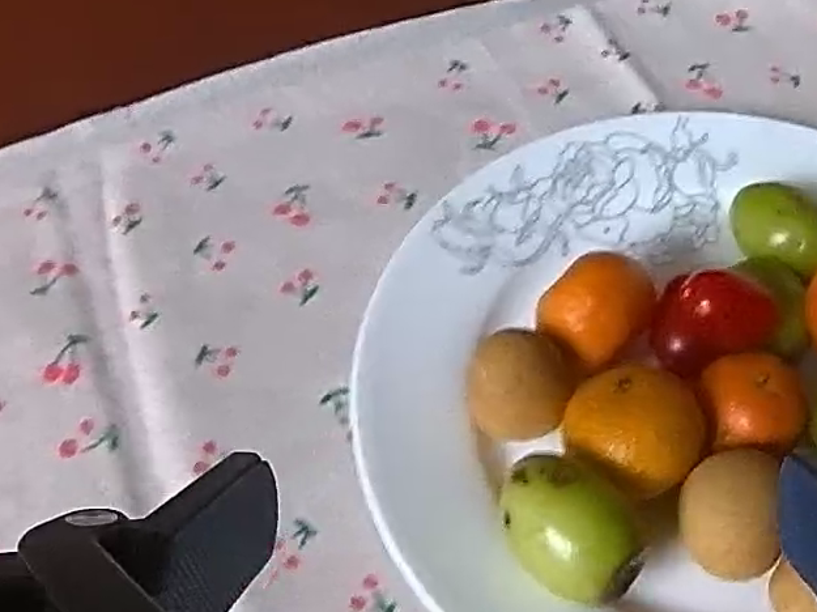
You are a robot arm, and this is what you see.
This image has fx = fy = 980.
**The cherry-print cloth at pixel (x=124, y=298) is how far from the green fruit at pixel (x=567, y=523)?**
About 0.158 m

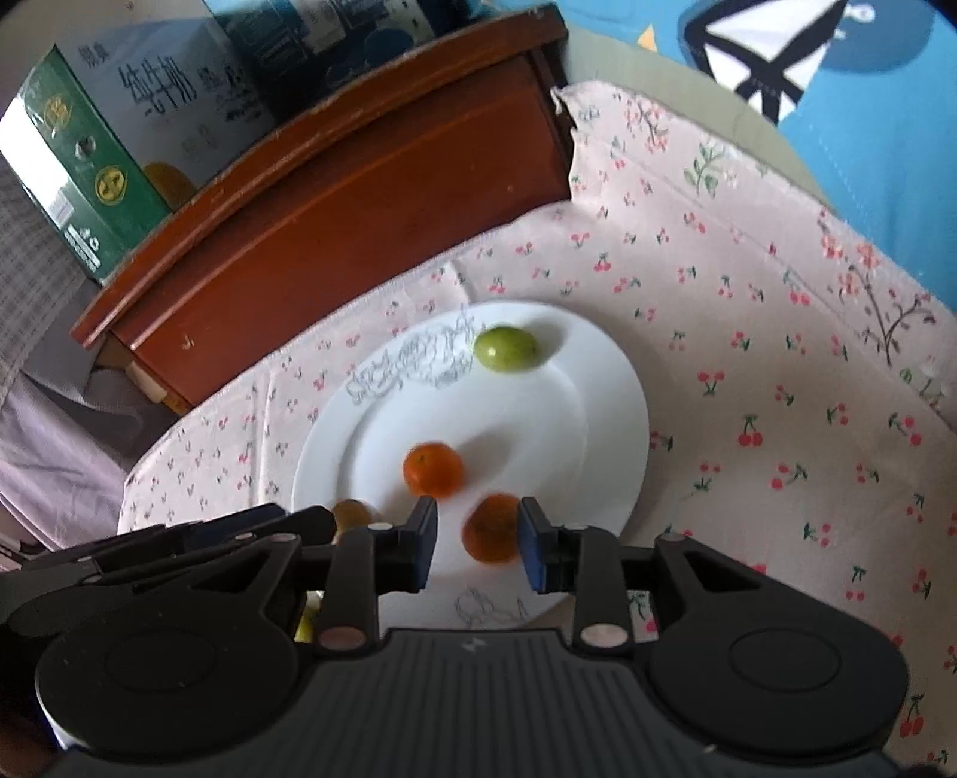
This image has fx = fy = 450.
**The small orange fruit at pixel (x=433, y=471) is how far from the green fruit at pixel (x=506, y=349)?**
About 0.077 m

